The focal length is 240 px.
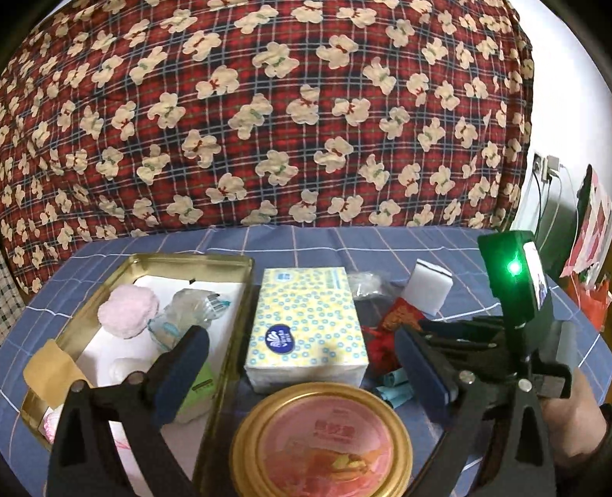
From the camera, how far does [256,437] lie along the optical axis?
0.102 meters

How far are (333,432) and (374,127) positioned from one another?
1.534 feet

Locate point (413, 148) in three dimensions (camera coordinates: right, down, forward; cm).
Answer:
(23.1, -21.9, 44.2)

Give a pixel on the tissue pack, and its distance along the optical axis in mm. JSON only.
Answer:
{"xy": [307, 307], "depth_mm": 202}

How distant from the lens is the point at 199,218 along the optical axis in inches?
17.55

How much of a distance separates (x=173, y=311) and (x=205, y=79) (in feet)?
1.218

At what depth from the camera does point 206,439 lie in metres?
0.098

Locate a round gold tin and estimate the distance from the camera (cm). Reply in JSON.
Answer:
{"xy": [322, 441], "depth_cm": 10.2}

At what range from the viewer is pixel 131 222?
42.6 centimetres

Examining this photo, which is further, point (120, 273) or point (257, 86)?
point (257, 86)

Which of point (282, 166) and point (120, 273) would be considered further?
point (282, 166)

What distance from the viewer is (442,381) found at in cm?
6.4

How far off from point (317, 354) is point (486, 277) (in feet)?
1.246

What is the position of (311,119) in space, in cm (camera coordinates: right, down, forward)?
(1.1, -23.1, 37.8)

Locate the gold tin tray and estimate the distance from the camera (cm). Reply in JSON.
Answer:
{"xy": [233, 268], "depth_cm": 28.7}

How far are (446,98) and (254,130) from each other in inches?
16.95

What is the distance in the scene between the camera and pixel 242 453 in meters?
0.092

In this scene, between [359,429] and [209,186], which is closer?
[359,429]

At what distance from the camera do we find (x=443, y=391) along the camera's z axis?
0.199ft

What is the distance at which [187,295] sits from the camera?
21.3 centimetres
